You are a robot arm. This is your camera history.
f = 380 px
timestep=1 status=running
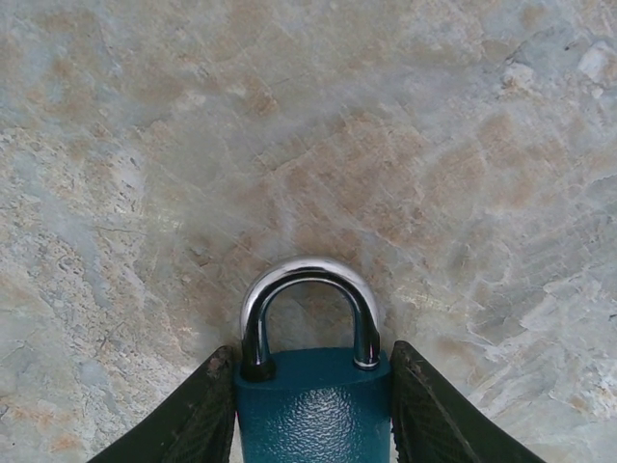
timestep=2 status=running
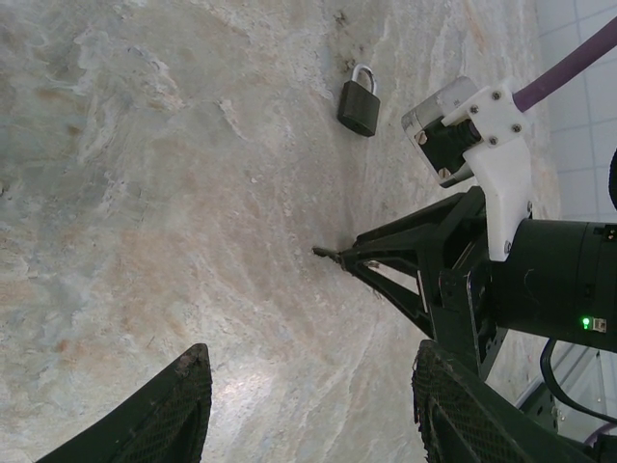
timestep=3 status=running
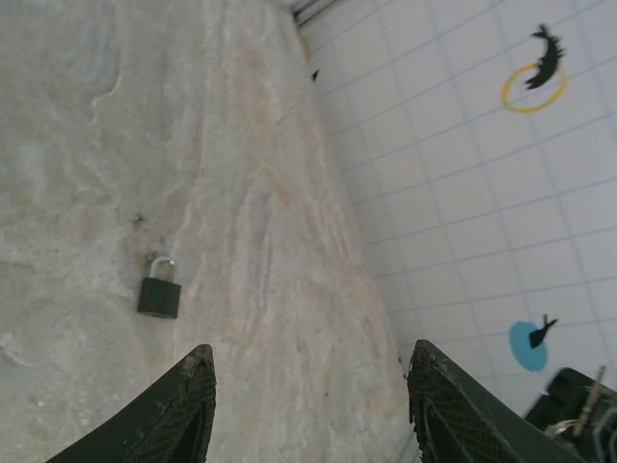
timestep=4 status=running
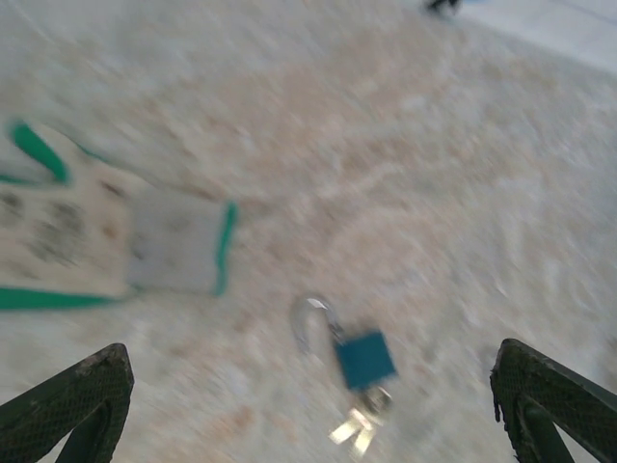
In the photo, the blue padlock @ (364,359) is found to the right of the gripper.
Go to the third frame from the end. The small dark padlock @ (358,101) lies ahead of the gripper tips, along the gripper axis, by 20.7 cm.
